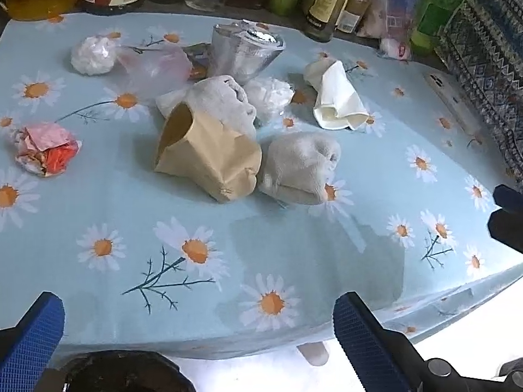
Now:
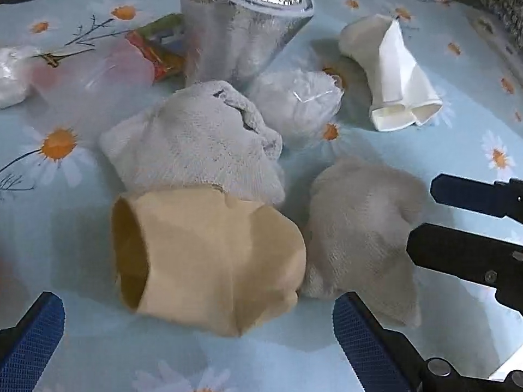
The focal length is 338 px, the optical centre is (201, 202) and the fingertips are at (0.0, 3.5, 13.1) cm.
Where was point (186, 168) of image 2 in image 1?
[204, 111]
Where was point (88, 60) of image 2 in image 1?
[154, 56]
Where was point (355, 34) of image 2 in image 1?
[314, 68]
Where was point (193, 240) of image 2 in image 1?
[205, 132]
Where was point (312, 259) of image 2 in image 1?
[266, 166]
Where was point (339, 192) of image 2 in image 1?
[284, 139]
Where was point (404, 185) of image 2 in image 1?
[322, 137]
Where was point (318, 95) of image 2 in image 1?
[278, 90]
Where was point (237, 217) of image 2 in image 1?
[228, 136]
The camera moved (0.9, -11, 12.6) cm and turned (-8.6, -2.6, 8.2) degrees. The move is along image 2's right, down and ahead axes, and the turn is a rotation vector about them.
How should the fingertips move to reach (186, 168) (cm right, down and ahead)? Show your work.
In image 1: (204, 111)
Lens distortion: small
Without the rotation = (204, 111) rotated by (8.6, 2.6, -8.2) degrees = (202, 53)
Disparity in y = 53 - 168 = -115 px
Pixels from centre = 53 - 202 = -149 px
Depth = (focal length * move down - pixels from centre * move ahead) / disparity = (338 * (-11) - (-149) * 12.6) / (-115) = (-3718 - (-1877.4)) / (-115) = -1840.6 / (-115) = 16.0 cm
Right of the camera = (x - centre x) * depth / focal length = (186 - 201) * 16.0 / 338 = -0.7 cm
Down from the camera = (y - centre y) * depth / focal length = (168 - 202) * 16.0 / 338 = -1.6 cm
From the fingertips = (right, down, depth) - fingertips = (-0.7, -1.6, 16.0) - (0.0, 3.5, 13.1) = (-0.7, -5.1, 2.9) cm
Between the fingers? no
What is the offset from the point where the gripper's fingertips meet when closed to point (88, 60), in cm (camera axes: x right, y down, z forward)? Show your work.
In image 1: (154, 56)
Lens distortion: too large to triangulate
Depth by eye ≈ 15.9 cm
Right of the camera ≈ -5.9 cm
Down from the camera ≈ -7.5 cm
From the fingertips = (right, down, depth) - fingertips = (-5.9, -7.5, 15.9) - (0.0, 3.5, 13.1) = (-5.9, -11.0, 2.8) cm
Between the fingers? no
